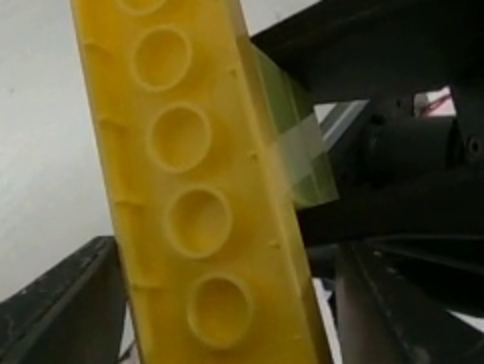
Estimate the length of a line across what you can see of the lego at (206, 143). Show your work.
Real size ≈ 3.2 cm
Edge pixels: (103, 167), (273, 129)
Apparent size = √((273 - 103)² + (167 - 129)²) = 174 px
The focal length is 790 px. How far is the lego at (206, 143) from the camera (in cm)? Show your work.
Distance = focal length × real size / apparent size = 790 × 3.2 / 174 = 14.5 cm
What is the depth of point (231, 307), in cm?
13.6
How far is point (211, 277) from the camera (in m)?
0.136
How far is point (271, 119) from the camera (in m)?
0.149
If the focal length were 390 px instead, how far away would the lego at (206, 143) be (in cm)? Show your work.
Distance = focal length × real size / apparent size = 390 × 3.2 / 174 = 7.2 cm
